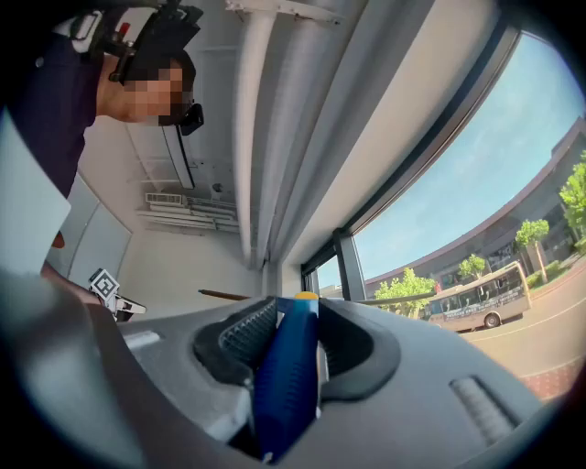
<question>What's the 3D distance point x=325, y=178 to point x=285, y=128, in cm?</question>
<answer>28.7 cm</answer>
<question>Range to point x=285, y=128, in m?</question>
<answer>0.521 m</answer>
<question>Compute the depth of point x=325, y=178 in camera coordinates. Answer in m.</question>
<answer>0.614 m</answer>
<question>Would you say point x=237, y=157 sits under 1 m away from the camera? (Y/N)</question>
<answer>Y</answer>
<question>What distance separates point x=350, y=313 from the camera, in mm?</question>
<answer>77 mm</answer>
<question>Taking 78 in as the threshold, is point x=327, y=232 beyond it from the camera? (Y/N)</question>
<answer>N</answer>
